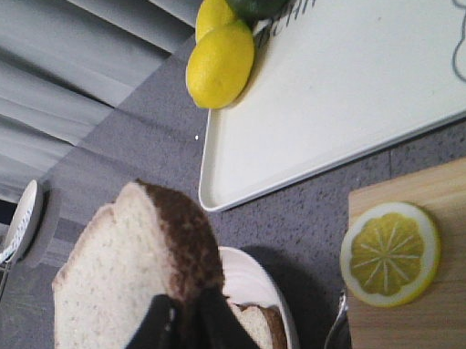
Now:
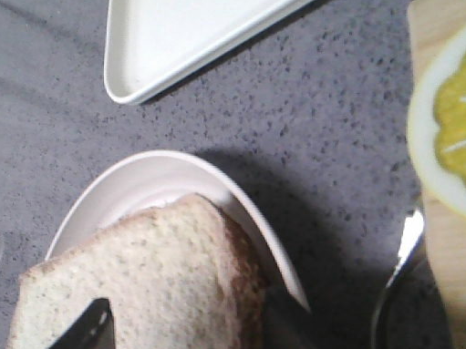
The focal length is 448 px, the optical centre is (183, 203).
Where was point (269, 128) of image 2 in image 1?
[291, 239]
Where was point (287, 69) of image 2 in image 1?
[301, 207]
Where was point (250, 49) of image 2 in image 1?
[283, 191]
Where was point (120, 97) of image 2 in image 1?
[208, 208]
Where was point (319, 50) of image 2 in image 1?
[317, 200]
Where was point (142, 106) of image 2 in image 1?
[221, 212]
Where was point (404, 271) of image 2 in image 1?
[339, 322]
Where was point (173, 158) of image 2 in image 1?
[237, 253]
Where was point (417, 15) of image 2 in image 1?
[353, 198]
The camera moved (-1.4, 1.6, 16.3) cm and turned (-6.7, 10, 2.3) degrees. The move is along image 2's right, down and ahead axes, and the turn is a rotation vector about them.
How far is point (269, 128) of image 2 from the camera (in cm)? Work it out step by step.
Match in image 1: (291, 239)
Lens distortion: small
Without the rotation = (291, 239) rotated by (6.7, -10, -2.3) degrees = (211, 183)
Shift in x = 211 - 269 = -58 px
Pixels from centre = 211 - 183 = 28 px
Depth = (focal length * move right - pixels from centre * move ahead) / shift = (448 * (-1.4) - 28 * 16.3) / (-58) = (-627.2 - 456.4) / (-58) = -1083.6 / (-58) = 18.7 cm
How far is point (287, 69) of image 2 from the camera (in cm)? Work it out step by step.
Match in image 1: (301, 207)
Lens distortion: small
Without the rotation = (301, 207) rotated by (6.7, -10, -2.3) degrees = (220, 152)
Shift in y = 152 - 69 = 83 px
Pixels from centre = 152 - 203 = -51 px
Depth = (focal length * move down - pixels from centre * move ahead) / shift = (448 * 1.6 - (-51) * 16.3) / 83 = (716.8 - (-831.3)) / 83 = 1548.1 / 83 = 18.7 cm
